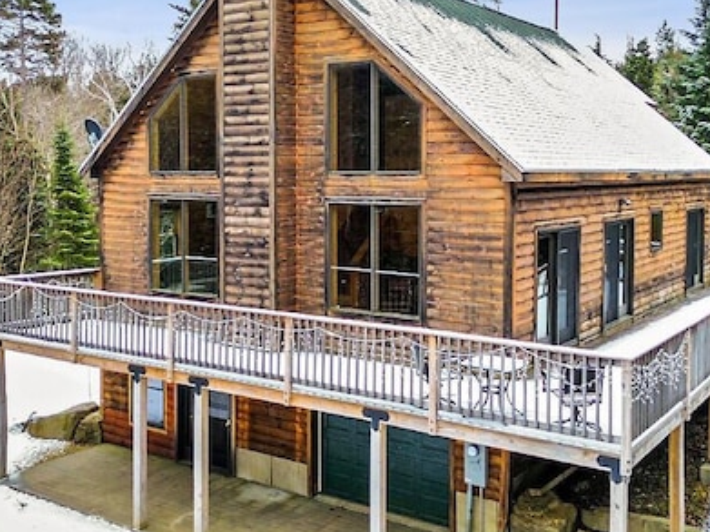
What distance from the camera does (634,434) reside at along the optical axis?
8.38m

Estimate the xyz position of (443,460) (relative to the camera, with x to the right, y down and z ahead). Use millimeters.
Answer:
(1282, 2794, 12017)

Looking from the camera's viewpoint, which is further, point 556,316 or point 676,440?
point 556,316

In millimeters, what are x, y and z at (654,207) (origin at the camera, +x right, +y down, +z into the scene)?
(5572, -1080, 15475)

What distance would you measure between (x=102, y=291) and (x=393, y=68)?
20.1 ft

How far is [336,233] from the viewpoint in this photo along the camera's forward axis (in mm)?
12497

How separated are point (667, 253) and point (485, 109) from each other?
671 cm

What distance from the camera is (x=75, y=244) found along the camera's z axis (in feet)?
85.1

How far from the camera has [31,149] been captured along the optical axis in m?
29.1

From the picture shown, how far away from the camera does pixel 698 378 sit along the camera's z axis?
33.4 feet

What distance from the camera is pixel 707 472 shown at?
12025mm

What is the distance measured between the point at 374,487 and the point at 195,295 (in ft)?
17.6

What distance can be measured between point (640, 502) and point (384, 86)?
6768 mm

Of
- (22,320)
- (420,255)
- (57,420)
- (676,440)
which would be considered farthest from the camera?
(57,420)

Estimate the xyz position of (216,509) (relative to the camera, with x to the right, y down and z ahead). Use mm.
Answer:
(-2119, 3742, 12903)

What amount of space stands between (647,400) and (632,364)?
72 centimetres

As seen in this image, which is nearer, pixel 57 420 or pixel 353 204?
pixel 353 204

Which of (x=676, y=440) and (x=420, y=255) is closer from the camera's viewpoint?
(x=676, y=440)

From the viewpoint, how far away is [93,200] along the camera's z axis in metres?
27.8

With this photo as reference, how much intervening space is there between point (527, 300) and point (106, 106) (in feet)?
102

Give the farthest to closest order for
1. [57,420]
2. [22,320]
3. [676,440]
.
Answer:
[57,420]
[22,320]
[676,440]

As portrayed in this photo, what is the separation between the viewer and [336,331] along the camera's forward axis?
1169 centimetres

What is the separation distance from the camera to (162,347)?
12.2m
